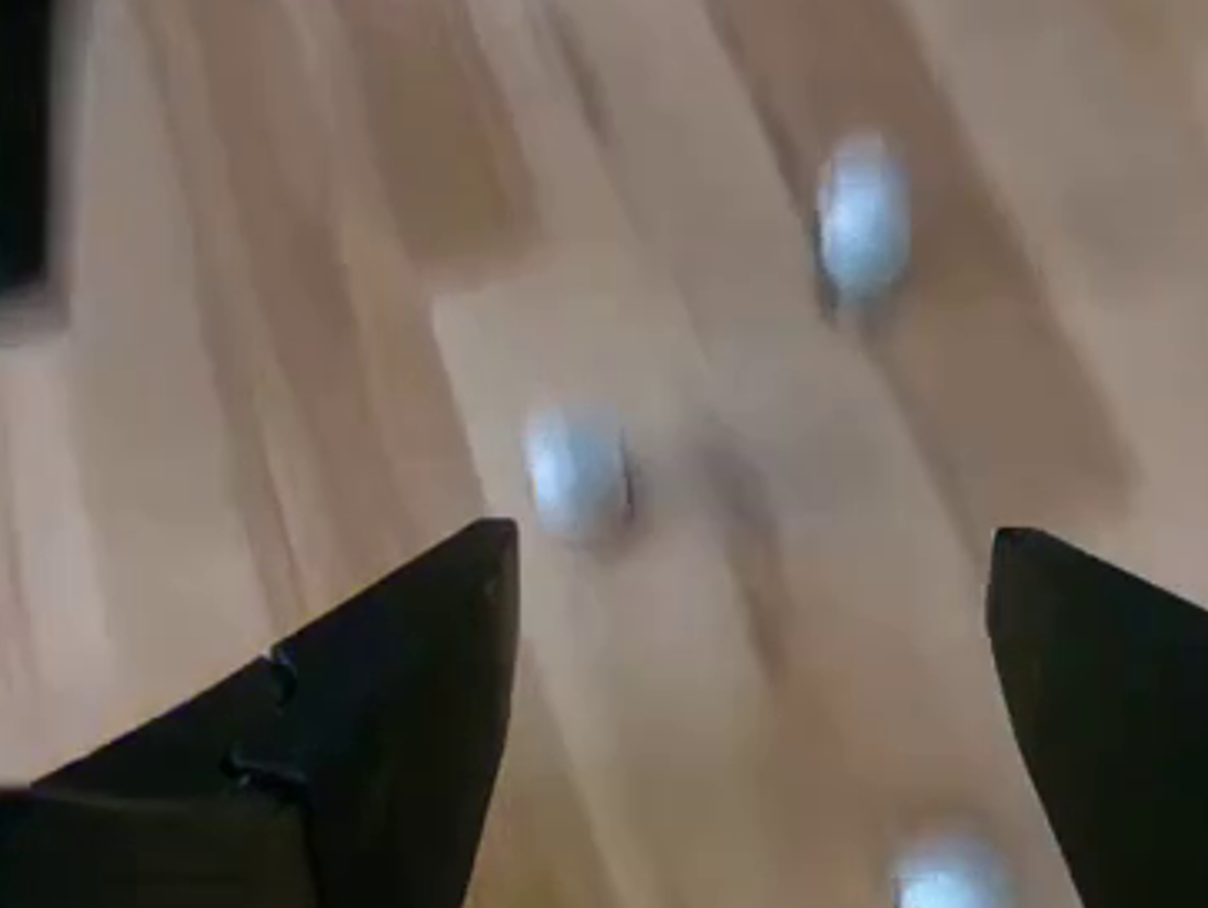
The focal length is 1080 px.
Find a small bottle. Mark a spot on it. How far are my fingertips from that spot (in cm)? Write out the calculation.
Where the fingertips would meet: pixel (779, 584), depth ≈ 11.0 cm
Small bottle: pixel (572, 438), depth ≈ 20.0 cm
Ahead = object depth - fingertip depth = 20.0 - 11.0 = 9.0 cm
Right of the fingertips ≈ -3.0 cm
Down from the fingertips ≈ -1.1 cm
Straight-line distance = √(ahead² + right² + down²) = √(9.0² + (-3.0)² + (-1.1)²) = 9.6 cm
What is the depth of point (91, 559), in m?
0.241
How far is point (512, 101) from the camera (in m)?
0.263
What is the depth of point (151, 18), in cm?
27.8
